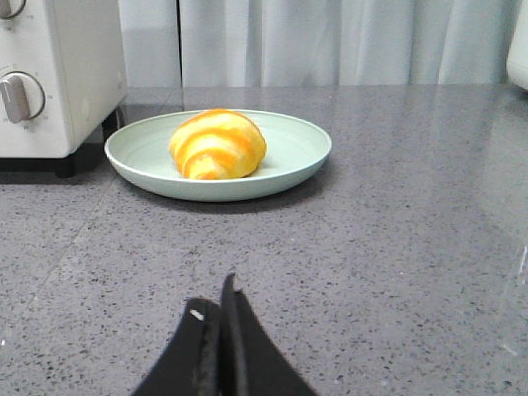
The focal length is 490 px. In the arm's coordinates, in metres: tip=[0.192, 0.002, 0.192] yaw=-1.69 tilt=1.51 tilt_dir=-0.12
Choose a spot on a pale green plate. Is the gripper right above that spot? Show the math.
Pale green plate: at (297, 157)
Going straight down, the gripper lands: below the image
Error right in the image: about 0.072 m
Error up in the image: about 0.323 m
Image right, in the arm's axes = (cos(yaw), sin(yaw)) = (cos(-1.69), sin(-1.69)) = (-0.119, -0.993)
Image up, in the arm's axes = (-sin(yaw), cos(yaw)) = (0.993, -0.119)
Move = error right * image right + error up * image up = 0.072 * (-0.119, -0.993) + 0.323 * (0.993, -0.119) = (0.312, -0.110) m
New position = tip + move = (0.192, 0.002) + (0.312, -0.110) = (0.504, -0.108) m
Length of the move = sqrt(0.312^2 + (-0.110)^2) = 0.331 m
Lined up (within 0.02 m)? 0.331 >= 0.02, so no
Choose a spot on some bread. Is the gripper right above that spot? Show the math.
Bread: at (217, 146)
Going straight down, the gripper lands: below the image
Error right in the image: about 0.001 m
Error up in the image: about 0.274 m
Image right, in the arm's axes = (cos(yaw), sin(yaw)) = (cos(-1.69), sin(-1.69)) = (-0.119, -0.993)
Image up, in the arm's axes = (-sin(yaw), cos(yaw)) = (0.993, -0.119)
Move = error right * image right + error up * image up = 0.001 * (-0.119, -0.993) + 0.274 * (0.993, -0.119) = (0.272, -0.034) m
New position = tip + move = (0.192, 0.002) + (0.272, -0.034) = (0.464, -0.032) m
Length of the move = sqrt(0.272^2 + (-0.034)^2) = 0.274 m
Lined up (within 0.02 m)? 0.274 >= 0.02, so no
